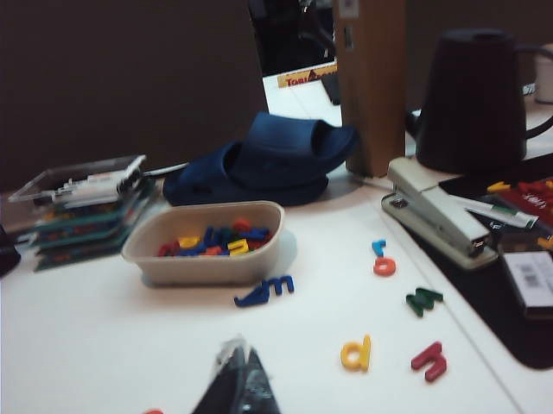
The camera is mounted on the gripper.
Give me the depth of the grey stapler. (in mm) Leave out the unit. 417
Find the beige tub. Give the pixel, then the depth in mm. column 208, row 263, 411 millimeters
